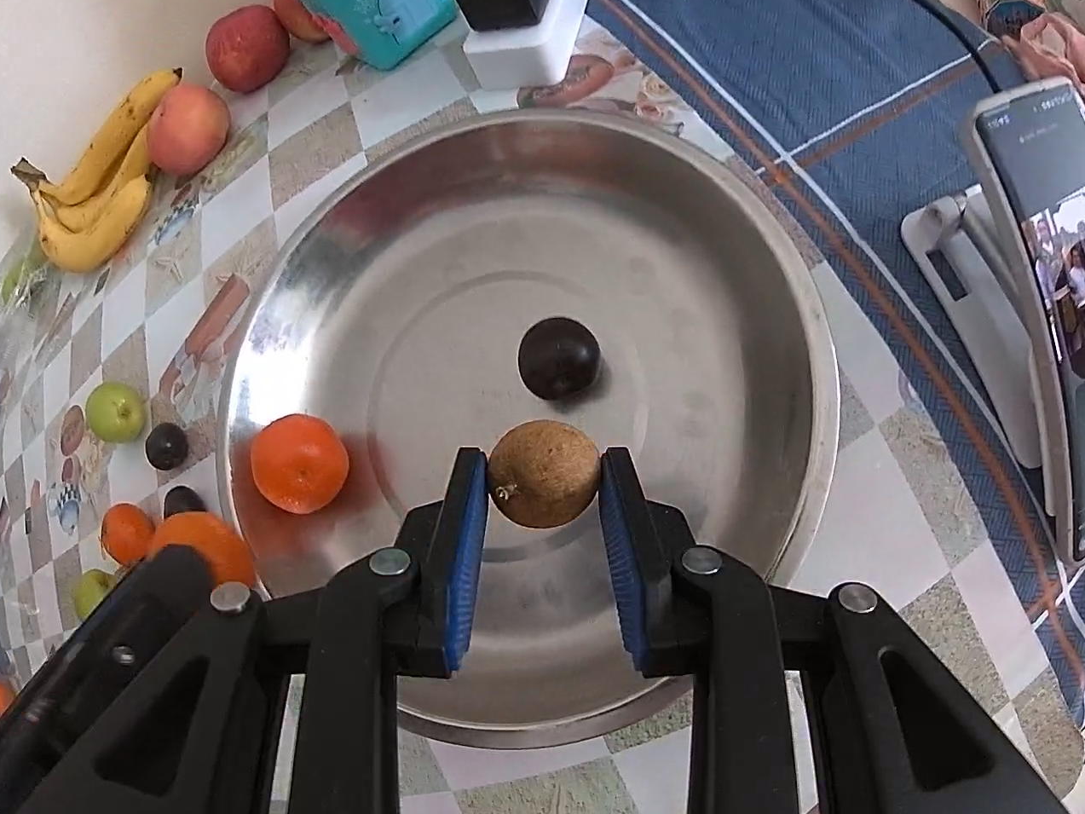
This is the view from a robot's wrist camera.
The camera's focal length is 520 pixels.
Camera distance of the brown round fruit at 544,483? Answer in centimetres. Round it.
11 cm
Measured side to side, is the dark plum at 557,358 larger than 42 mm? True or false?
False
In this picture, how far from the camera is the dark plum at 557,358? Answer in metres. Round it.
0.17 m
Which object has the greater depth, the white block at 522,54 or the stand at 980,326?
The white block
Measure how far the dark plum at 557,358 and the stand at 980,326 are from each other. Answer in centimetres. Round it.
16 cm
